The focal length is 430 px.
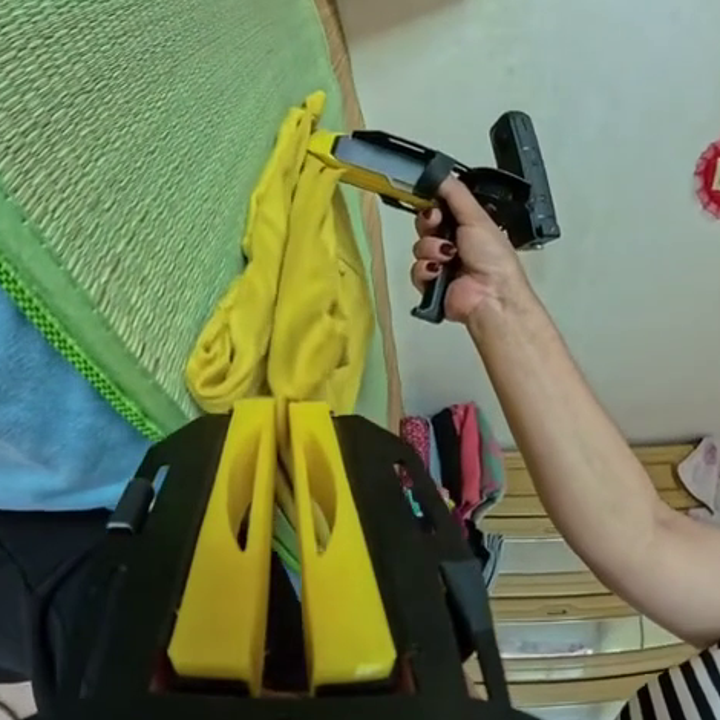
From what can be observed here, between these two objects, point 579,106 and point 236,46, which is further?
point 579,106

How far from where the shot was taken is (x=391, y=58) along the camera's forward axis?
85.2 cm

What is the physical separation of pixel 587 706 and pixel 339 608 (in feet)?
6.954

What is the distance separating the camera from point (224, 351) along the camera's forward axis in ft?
0.599

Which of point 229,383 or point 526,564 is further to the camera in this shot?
point 526,564

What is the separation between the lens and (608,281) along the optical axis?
1291 millimetres

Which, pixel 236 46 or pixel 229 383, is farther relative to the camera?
pixel 236 46

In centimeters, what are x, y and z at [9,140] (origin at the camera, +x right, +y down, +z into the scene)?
(-8.8, -6.3, 8.2)

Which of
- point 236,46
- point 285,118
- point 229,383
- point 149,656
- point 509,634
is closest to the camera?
point 149,656

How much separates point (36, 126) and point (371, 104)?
1.011 m

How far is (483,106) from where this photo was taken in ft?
3.036

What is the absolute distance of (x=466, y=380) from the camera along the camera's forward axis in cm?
174.1

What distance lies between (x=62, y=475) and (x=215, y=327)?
0.093 metres

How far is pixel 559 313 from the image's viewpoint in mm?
1420

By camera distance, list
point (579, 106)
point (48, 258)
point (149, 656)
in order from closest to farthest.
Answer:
point (149, 656)
point (48, 258)
point (579, 106)

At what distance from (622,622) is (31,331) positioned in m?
2.232

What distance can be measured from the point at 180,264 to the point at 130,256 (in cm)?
3.4

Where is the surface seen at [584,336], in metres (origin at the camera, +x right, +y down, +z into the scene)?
(0.823, -0.102, 1.493)

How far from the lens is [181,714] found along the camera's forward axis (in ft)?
0.134

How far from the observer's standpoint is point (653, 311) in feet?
4.479

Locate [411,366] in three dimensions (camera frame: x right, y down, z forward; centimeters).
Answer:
(20.2, 2.5, 169.8)

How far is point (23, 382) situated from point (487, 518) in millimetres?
2049

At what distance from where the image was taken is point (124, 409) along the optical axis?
131 mm
